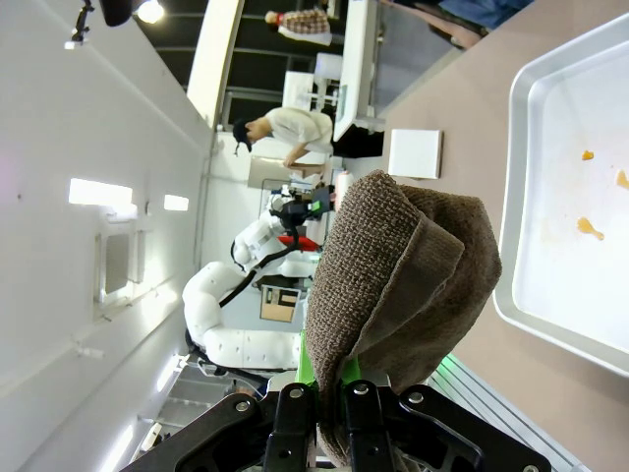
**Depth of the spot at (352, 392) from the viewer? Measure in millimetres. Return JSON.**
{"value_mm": 100}

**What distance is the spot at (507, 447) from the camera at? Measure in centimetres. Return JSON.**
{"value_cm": 7.2}

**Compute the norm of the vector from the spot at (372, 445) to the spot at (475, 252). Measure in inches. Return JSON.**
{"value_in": 3.3}

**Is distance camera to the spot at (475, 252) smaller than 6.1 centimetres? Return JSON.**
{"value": false}

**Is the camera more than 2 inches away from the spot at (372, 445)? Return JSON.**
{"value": true}

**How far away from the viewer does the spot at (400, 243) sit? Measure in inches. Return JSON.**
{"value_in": 4.1}

